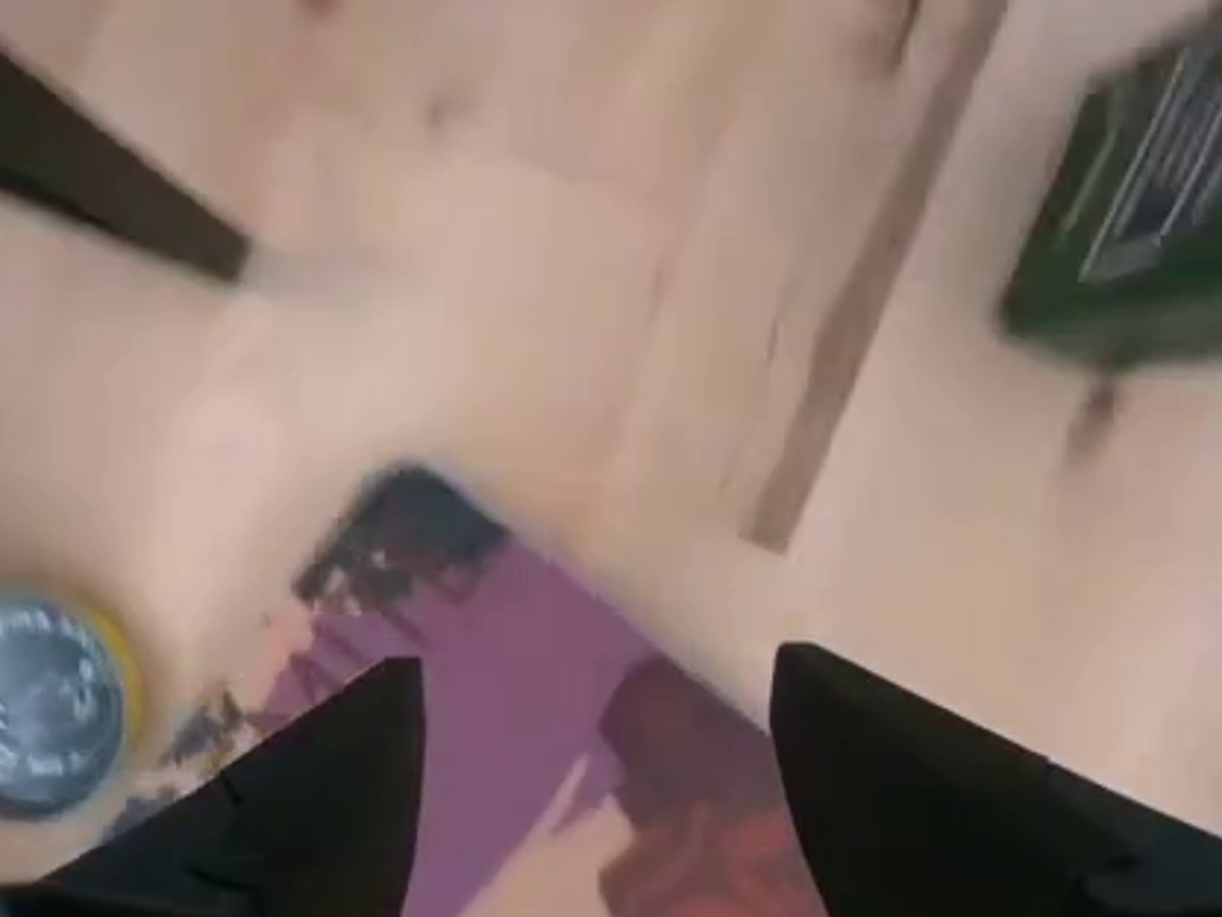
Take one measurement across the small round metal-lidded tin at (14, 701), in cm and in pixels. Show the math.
Real size ≈ 5.0 cm
Endpoints: (14, 592), (14, 818)
Size in pixels = 818 - 592 = 226 px
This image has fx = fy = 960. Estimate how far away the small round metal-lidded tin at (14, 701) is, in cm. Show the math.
Distance from the camera = focal length × real size / size in pixels = 960 × 5.0 / 226 = 21.2 cm
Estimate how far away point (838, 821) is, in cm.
8.8
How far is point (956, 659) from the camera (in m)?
0.21
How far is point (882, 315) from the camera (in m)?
0.20
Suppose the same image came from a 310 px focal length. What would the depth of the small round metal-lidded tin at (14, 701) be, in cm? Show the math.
Distance from the camera = focal length × real size / size in pixels = 310 × 5.0 / 226 = 6.9 cm
